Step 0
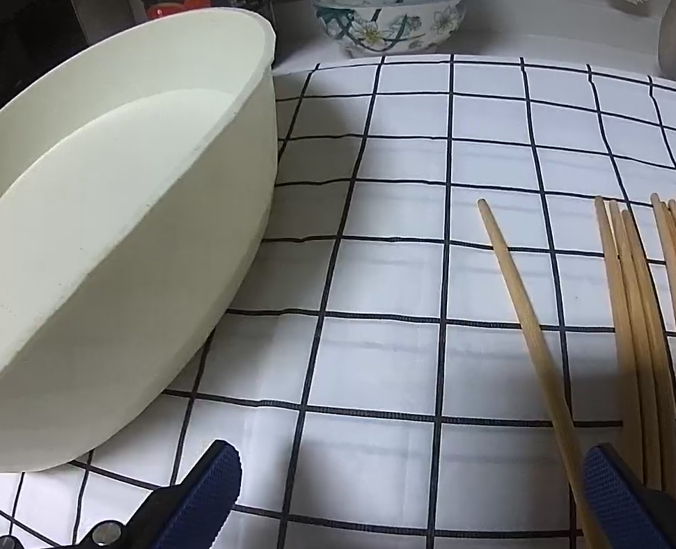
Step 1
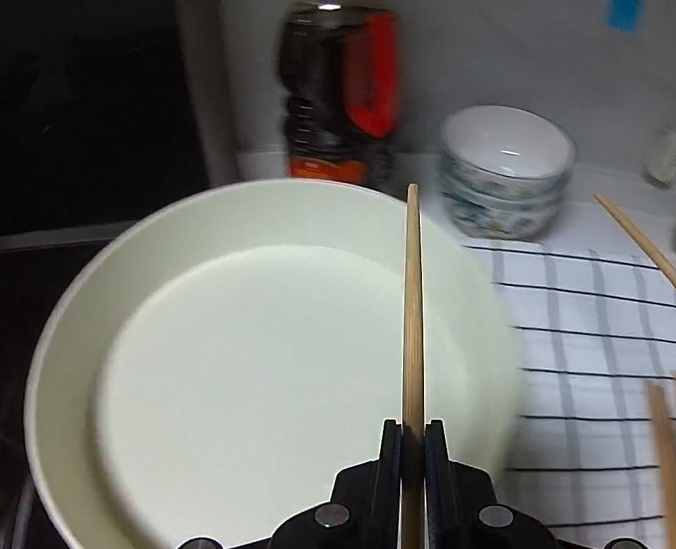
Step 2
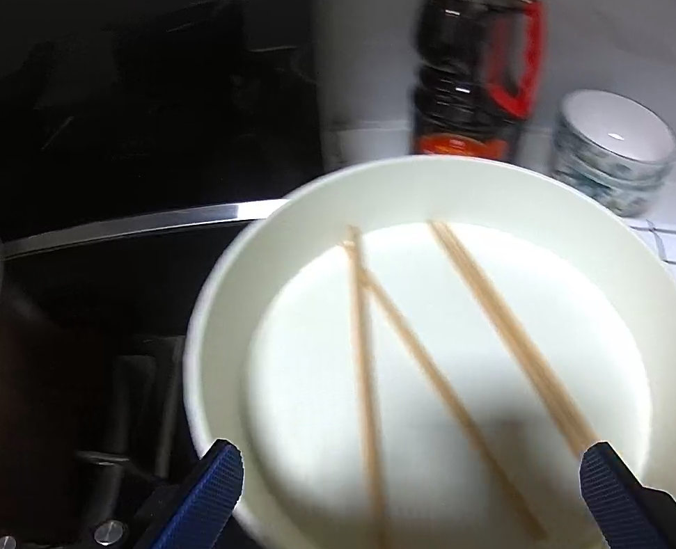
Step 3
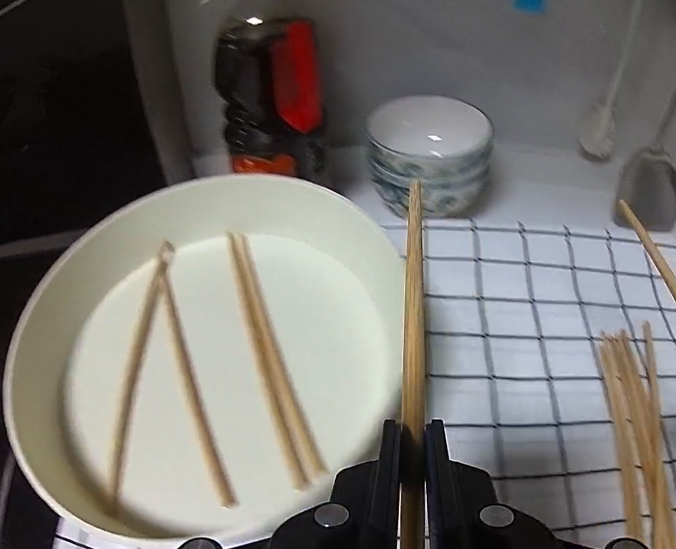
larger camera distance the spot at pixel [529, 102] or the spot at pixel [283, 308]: the spot at pixel [529, 102]
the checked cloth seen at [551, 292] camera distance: 344 millimeters
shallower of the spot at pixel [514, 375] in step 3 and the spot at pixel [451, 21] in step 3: the spot at pixel [514, 375] in step 3
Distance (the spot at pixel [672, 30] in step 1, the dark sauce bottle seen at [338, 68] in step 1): 328 millimeters
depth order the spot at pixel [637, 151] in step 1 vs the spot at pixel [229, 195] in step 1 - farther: the spot at pixel [637, 151] in step 1
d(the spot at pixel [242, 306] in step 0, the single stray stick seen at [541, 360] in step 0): 121 millimeters
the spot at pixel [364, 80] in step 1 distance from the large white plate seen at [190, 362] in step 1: 233 millimeters
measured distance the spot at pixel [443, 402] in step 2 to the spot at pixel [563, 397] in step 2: 75 millimeters
